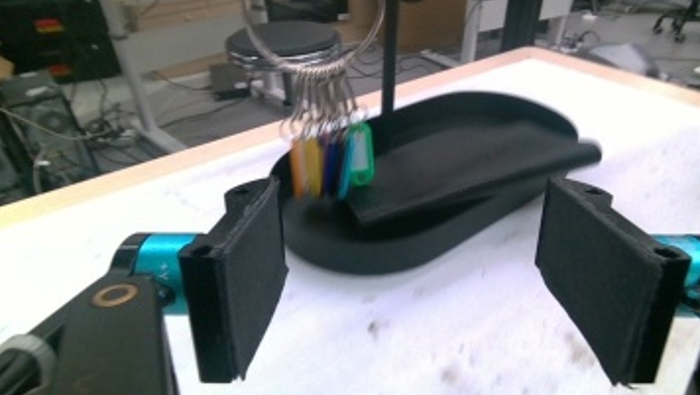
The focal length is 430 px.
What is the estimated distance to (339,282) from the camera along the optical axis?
0.280 meters

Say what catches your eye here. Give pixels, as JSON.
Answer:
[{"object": "ring", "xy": [315, 16]}]

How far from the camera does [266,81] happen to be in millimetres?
2034

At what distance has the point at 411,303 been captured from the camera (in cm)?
26.2

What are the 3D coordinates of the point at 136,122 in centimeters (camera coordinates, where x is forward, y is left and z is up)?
(180.2, 87.8, 30.9)

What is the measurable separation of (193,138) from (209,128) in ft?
0.310

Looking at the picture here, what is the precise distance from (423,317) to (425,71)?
2.292m

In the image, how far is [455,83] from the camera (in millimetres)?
555

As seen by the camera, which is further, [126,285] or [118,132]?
[118,132]

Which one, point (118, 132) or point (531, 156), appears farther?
point (118, 132)

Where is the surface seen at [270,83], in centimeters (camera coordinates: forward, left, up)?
(203.1, 37.2, 53.7)

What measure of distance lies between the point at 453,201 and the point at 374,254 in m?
0.069

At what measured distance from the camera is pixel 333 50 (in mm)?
1165

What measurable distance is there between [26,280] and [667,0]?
449.4cm

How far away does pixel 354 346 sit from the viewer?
0.785 feet

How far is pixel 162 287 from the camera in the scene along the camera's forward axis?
0.080 m

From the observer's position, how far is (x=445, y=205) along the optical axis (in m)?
0.297

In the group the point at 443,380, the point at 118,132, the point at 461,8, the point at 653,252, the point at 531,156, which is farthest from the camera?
the point at 461,8
